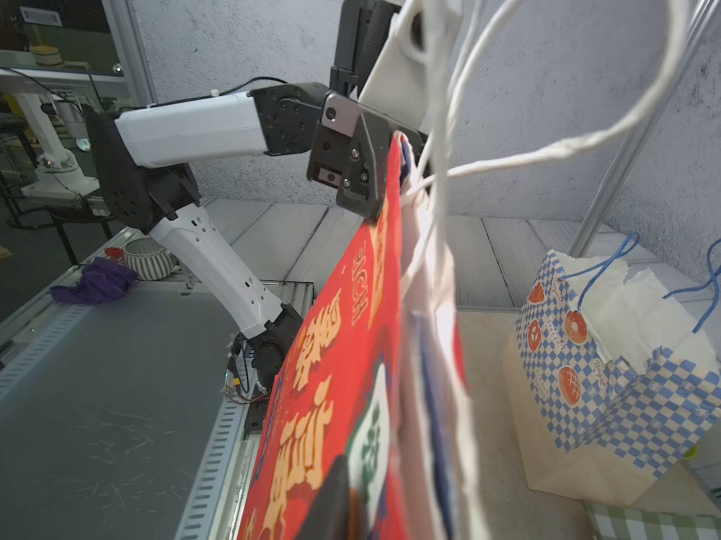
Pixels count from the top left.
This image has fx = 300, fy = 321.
how far is the bag at pixel <619, 385> in front of gripper along the direction its pointing The along-axis distance from the fingertips to the bag at pixel <619, 385> works out to 0.199m.
